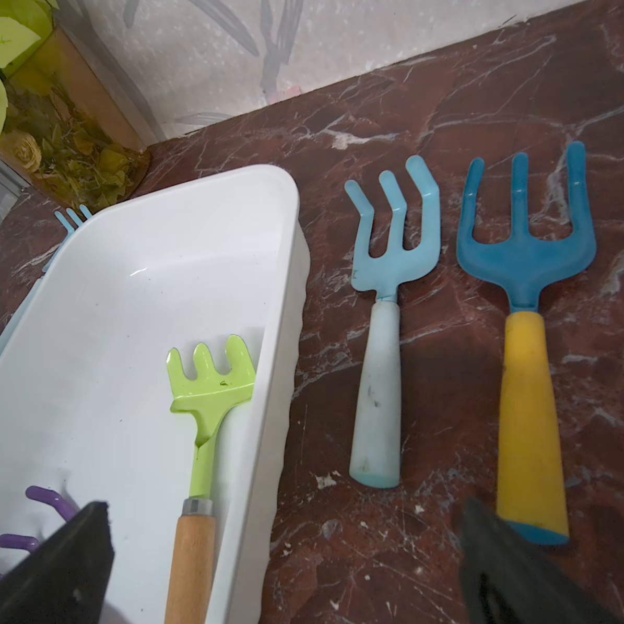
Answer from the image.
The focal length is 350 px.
**Question:** Suppose another picture is butted against this photo's left edge. Is the wooden handle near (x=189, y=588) nearer that shared border than the opposite edge?
**Answer:** yes

**Question:** To get rid of the wooden handle with a single half-width crop, which side should I cut away, right or left?
**Answer:** left

**Question:** From the camera's view, which side of the gripper is the light blue hand rake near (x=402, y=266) not on, left or right?
**Answer:** left

**Question:** If the gripper closed right now aiming at the light blue hand rake, on which side of the gripper, from the camera's view, would the light blue hand rake be left behind, left or right?
**Answer:** right

**Question:** If the photo were a map with north at the top, would the light blue hand rake be north of the wooden handle?
**Answer:** yes

